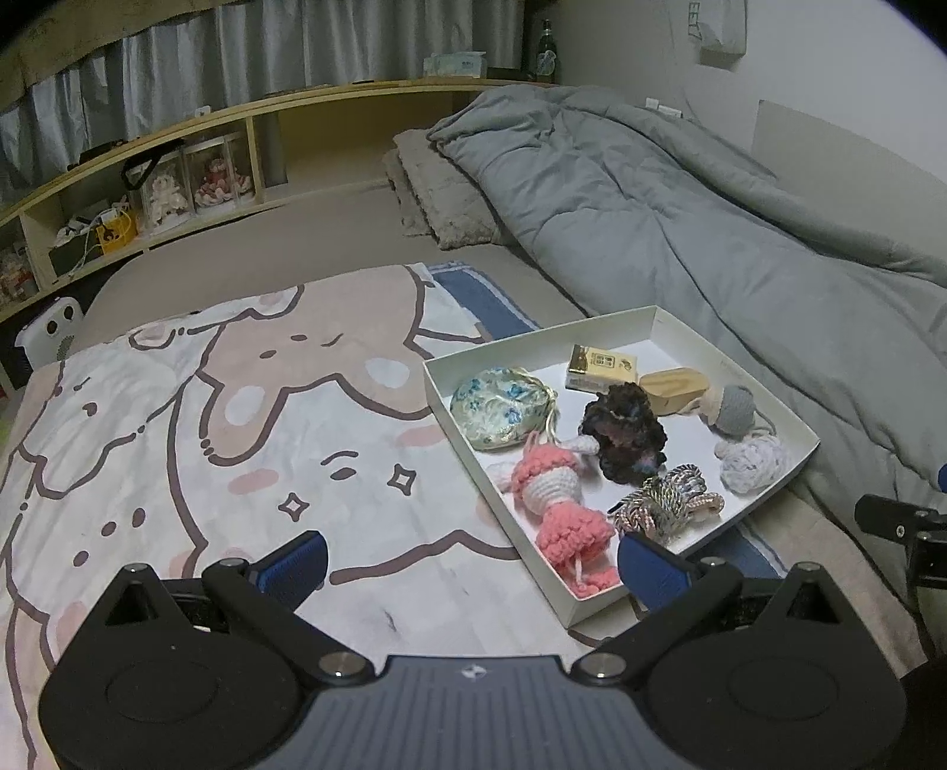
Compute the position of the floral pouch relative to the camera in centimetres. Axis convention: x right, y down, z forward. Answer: (2.8, -1.9, 39.0)
